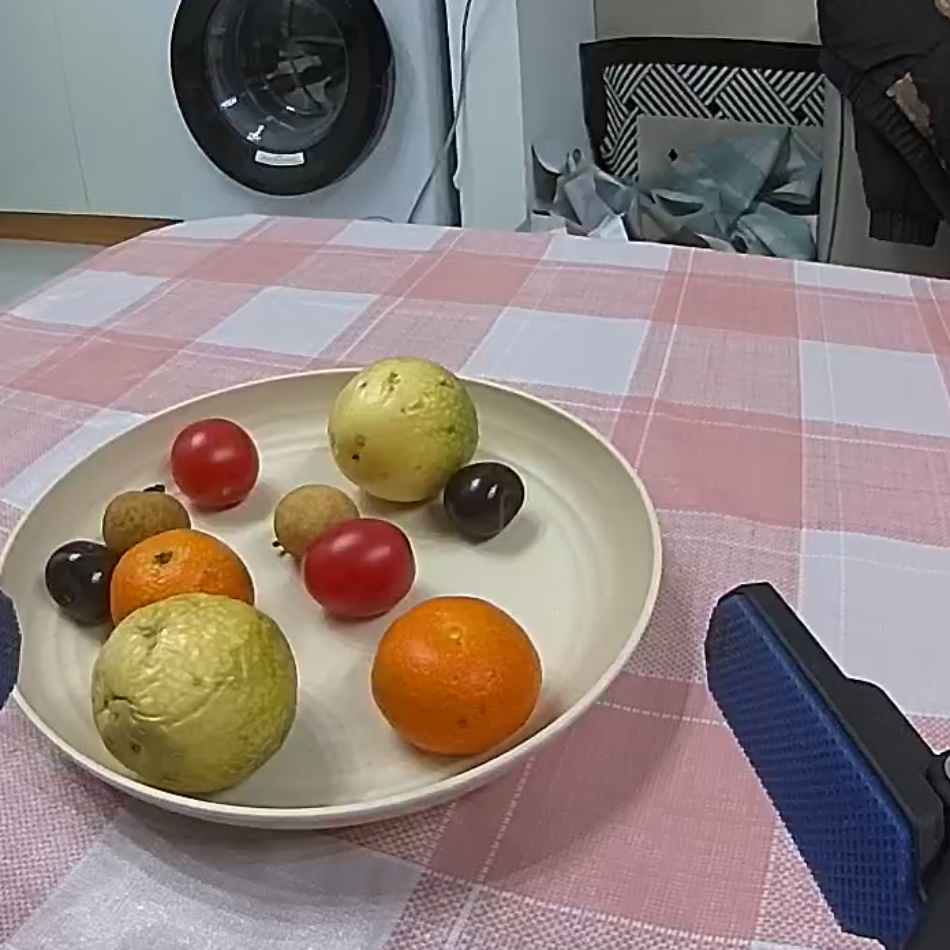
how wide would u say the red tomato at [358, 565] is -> roughly 3.2 cm
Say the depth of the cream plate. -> roughly 24.6 cm
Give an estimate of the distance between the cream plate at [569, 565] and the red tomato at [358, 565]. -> roughly 6.8 cm
